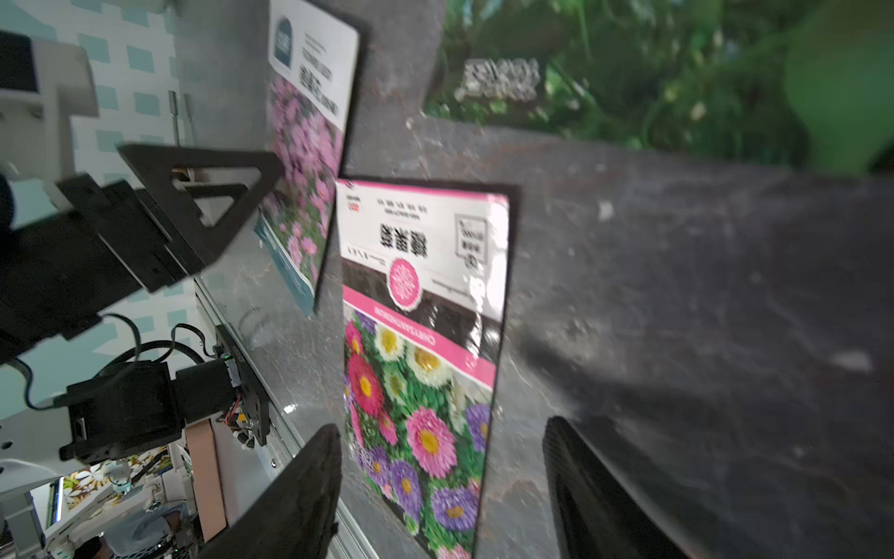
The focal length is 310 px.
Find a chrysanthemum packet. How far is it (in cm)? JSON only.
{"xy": [423, 239], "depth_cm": 13.7}
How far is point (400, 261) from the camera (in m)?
0.151
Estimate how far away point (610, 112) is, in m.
0.081
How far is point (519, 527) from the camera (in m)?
0.122
